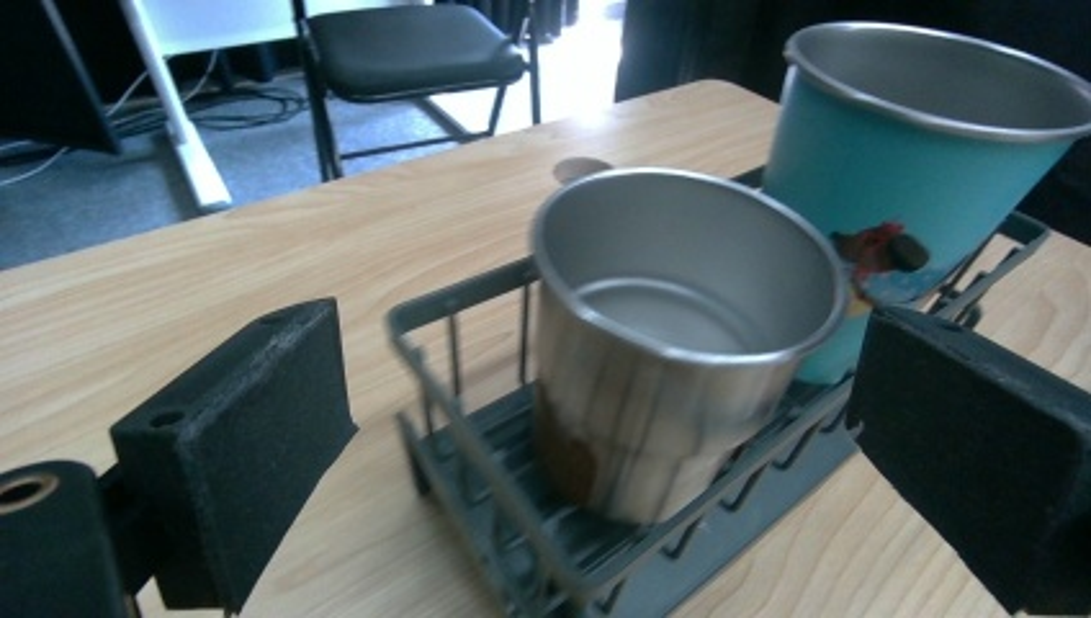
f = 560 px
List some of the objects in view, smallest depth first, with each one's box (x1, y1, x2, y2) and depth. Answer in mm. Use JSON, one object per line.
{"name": "teal cup", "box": [764, 23, 1091, 384], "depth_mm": 147}
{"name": "silver metal cup", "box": [533, 170, 847, 523], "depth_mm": 175}
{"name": "black folding chair", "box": [293, 0, 540, 180], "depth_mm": 1029}

